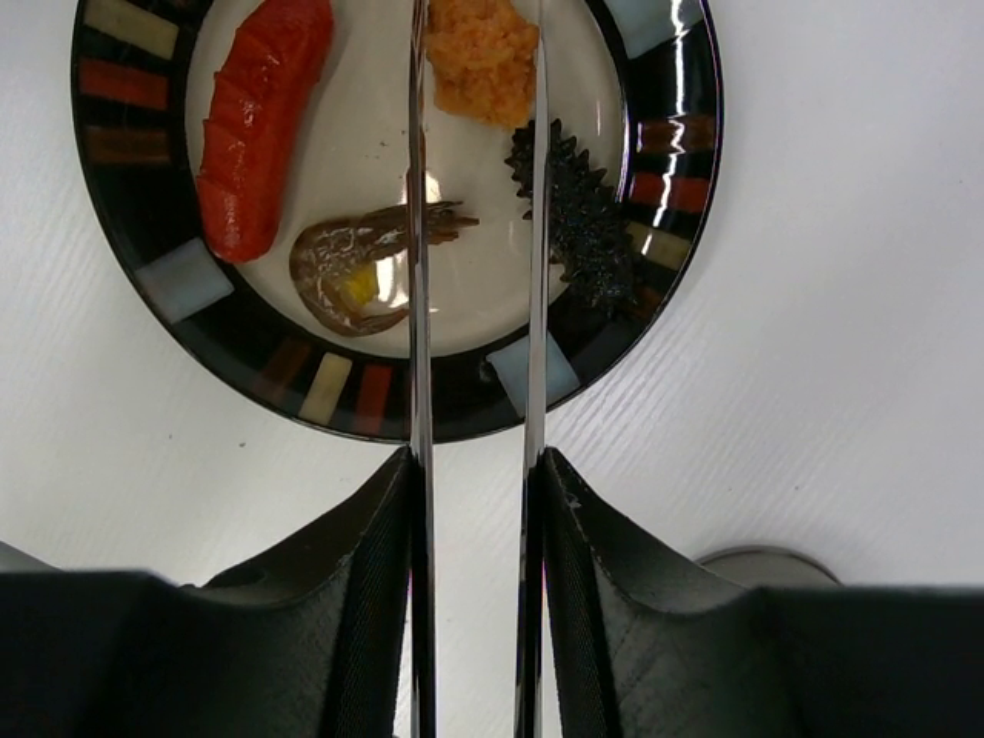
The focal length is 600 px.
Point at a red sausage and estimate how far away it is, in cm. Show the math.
Position in the image: (262, 122)
Edges: (210, 111), (295, 136)
Apparent span = √((295 - 210)² + (136 - 111)²) = 89 px
True span ≈ 2.8 cm
Depth = focal length × true span / apparent span = 600 × 2.8 / 89 = 18.9 cm
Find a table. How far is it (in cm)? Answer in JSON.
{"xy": [861, 385], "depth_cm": 25.9}
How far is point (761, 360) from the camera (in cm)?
25.6
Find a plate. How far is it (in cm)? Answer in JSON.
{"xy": [156, 277], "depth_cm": 22.1}
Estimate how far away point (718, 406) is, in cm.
26.2
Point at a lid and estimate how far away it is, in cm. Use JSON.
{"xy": [761, 566], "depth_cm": 27.2}
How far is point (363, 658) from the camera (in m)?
0.084
